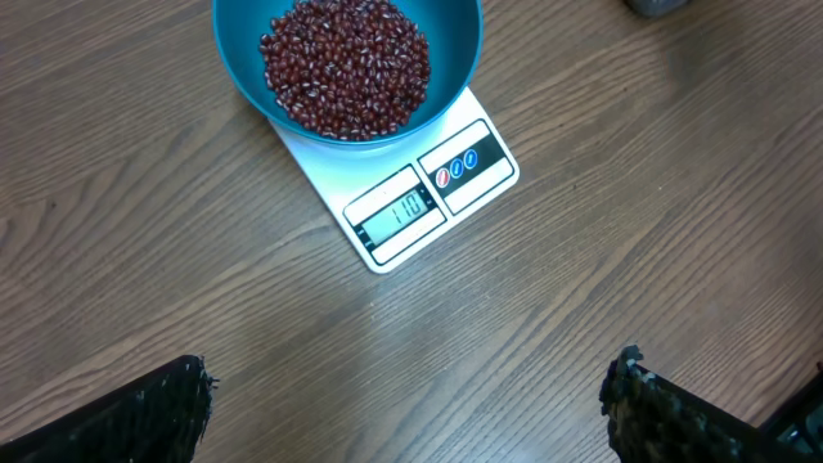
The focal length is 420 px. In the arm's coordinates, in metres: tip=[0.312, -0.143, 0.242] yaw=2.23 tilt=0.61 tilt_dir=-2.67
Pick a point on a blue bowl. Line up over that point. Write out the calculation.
Blue bowl: at (453, 45)
Where the gripper would land: (371, 316)
Error right in the picture ≈ 0.052 m
Error up in the picture ≈ 0.198 m
Picture right, in the arm's axes = (cos(yaw), sin(yaw)) = (cos(2.23), sin(2.23)) = (-0.612, 0.790)
Picture up, in the arm's axes = (-sin(yaw), cos(yaw)) = (-0.790, -0.612)
Move = error right × picture right + error up × picture up = 0.052 × (-0.612, 0.790) + 0.198 × (-0.790, -0.612) = (-0.188, -0.080) m
Target = tip + move = (0.312, -0.143) + (-0.188, -0.080) = (0.124, -0.223) m
Distance to move = √((-0.188)² + (-0.080)²) = 0.204 m
Lined up to begin with (within 0.02 m)? 0.204 ≥ 0.02, so no
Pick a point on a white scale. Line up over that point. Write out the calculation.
White scale: at (401, 188)
Where the gripper would land: (371, 316)
Error right in the picture ≈ 0.021 m
Error up in the picture ≈ 0.102 m
Picture right, in the arm's axes = (cos(yaw), sin(yaw)) = (cos(2.23), sin(2.23)) = (-0.612, 0.790)
Picture up, in the arm's axes = (-sin(yaw), cos(yaw)) = (-0.790, -0.612)
Move = error right × picture right + error up × picture up = 0.021 × (-0.612, 0.790) + 0.102 × (-0.790, -0.612) = (-0.093, -0.046) m
Target = tip + move = (0.312, -0.143) + (-0.093, -0.046) = (0.219, -0.189) m
Distance to move = √((-0.093)² + (-0.046)²) = 0.104 m
Lined up to begin with (within 0.02 m)? 0.104 ≥ 0.02, so no
